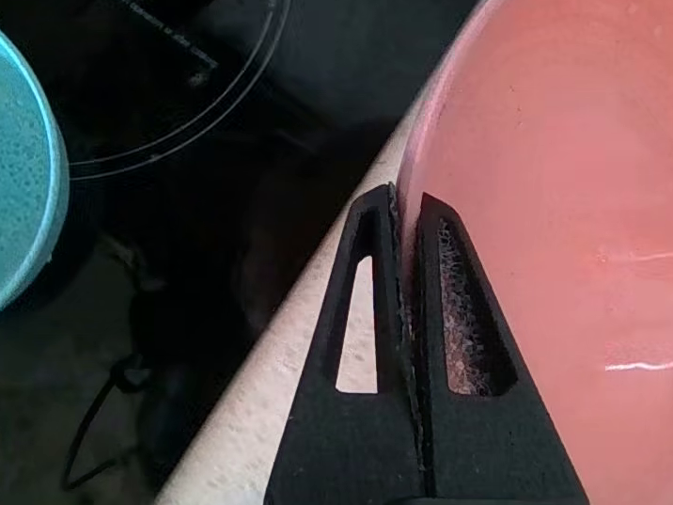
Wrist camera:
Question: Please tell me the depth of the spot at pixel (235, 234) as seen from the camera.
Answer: 0.257 m

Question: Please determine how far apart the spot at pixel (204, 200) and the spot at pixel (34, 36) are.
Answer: 0.093 m

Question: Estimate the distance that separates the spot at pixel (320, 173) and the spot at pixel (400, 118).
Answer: 0.047 m

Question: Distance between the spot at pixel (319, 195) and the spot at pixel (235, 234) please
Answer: 0.041 m

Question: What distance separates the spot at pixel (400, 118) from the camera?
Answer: 0.280 m

